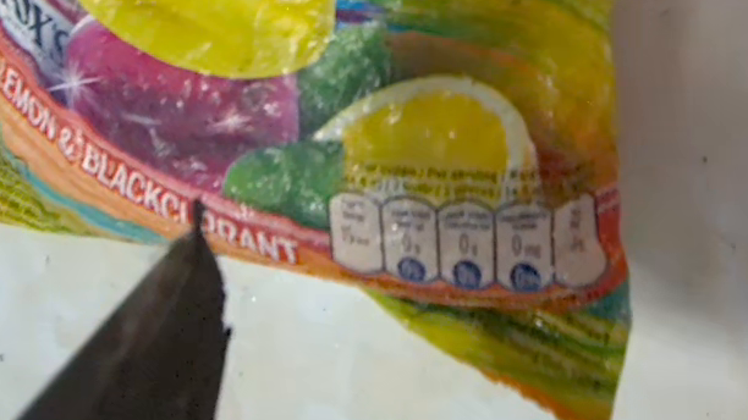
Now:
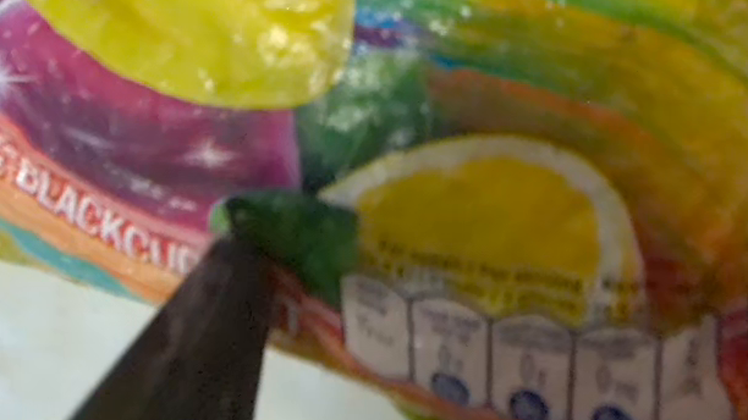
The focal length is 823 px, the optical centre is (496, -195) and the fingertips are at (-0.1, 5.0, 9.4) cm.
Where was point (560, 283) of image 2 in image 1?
[482, 177]
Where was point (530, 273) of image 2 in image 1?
[462, 172]
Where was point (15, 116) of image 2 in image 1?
[84, 111]
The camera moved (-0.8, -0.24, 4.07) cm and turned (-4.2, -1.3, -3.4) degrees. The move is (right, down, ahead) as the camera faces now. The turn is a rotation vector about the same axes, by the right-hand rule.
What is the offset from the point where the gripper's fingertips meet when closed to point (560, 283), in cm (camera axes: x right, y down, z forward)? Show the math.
Same point in image 1: (482, 177)
Lens distortion: small
With the camera's turn undone = (482, 177) rotated by (4.2, 1.3, 3.4) degrees = (481, 106)
Disparity in y = 106 - 283 = -177 px
Pixels from centre = 106 - (-195) = 301 px
Depth = (focal length * move down - pixels from centre * move ahead) / disparity = (823 * (-0.24) - 301 * 4.07) / (-177) = (-197.52 - 1225.07) / (-177) = -1422.59 / (-177) = 8.0 cm
Right of the camera ~ 0.6 cm
Down from the camera ~ 4.4 cm
From the fingertips = (right, down, depth) - fingertips = (0.6, 4.4, 8.0) - (-0.1, 5.0, 9.4) = (0.7, -0.6, -1.4) cm
Between the fingers? maybe
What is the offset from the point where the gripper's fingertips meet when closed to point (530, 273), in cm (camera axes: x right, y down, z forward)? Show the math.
Same point in image 1: (462, 172)
Lens distortion: small
With the camera's turn undone = (462, 172) rotated by (4.2, 1.3, 3.4) degrees = (462, 100)
Disparity in y = 100 - 273 = -173 px
Pixels from centre = 100 - (-195) = 295 px
Depth = (focal length * move down - pixels from centre * move ahead) / disparity = (823 * (-0.24) - 295 * 4.07) / (-173) = (-197.52 - 1200.65) / (-173) = -1398.17 / (-173) = 8.1 cm
Right of the camera ~ 0.3 cm
Down from the camera ~ 4.3 cm
From the fingertips = (right, down, depth) - fingertips = (0.3, 4.3, 8.1) - (-0.1, 5.0, 9.4) = (0.4, -0.7, -1.3) cm
Between the fingers? maybe
